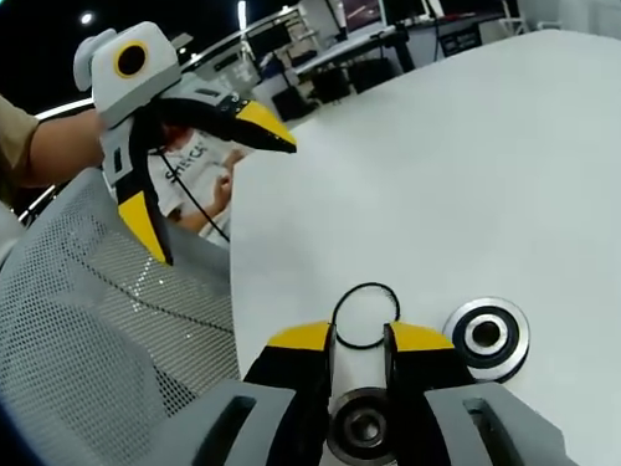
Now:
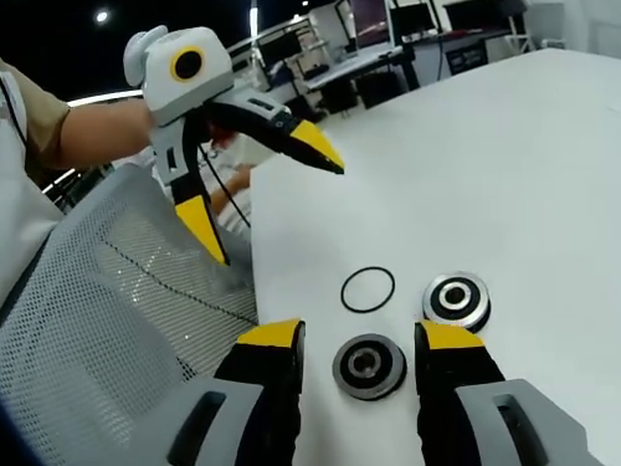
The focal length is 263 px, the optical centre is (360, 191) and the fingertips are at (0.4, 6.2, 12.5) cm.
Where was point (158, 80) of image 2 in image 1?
[103, 79]
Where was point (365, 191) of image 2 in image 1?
[353, 182]
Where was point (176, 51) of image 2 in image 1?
[119, 47]
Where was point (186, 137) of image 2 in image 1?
[135, 136]
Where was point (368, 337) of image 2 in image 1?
[367, 391]
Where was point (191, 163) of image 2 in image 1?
[139, 162]
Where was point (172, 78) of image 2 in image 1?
[116, 76]
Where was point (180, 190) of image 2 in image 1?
[124, 190]
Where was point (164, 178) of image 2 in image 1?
[110, 179]
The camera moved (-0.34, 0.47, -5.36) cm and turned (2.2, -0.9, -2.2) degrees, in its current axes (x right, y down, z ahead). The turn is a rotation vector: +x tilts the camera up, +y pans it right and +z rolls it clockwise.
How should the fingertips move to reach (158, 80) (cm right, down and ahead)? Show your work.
In image 1: (103, 79)
Lens distortion: too large to triangulate
Depth ~ 13.8 cm
Right of the camera ~ -14.8 cm
Down from the camera ~ -8.2 cm
From the fingertips = (right, down, depth) - fingertips = (-14.8, -8.2, 13.8) - (0.4, 6.2, 12.5) = (-15.2, -14.4, 1.3) cm
Between the fingers? no
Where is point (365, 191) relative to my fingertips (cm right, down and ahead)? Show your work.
In image 1: (353, 182)
Lens distortion: small
With the camera's turn undone = (353, 182) rotated by (-2.2, 0.9, 2.2) degrees = (357, 192)
Disparity in x = 357 - 365 = -8 px, too small to triangulate
Depth ~ 31.2 cm
Right of the camera = (x - centre x) * depth / focal length = (365 - 360) * 31.2 / 263 = 0.6 cm
Down from the camera = (y - centre y) * depth / focal length = (191 - 191) * 31.2 / 263 = 0.0 cm
From the fingertips = (right, down, depth) - fingertips = (0.6, 0.0, 31.2) - (0.4, 6.2, 12.5) = (0.2, -6.2, 18.7) cm
Between the fingers? no
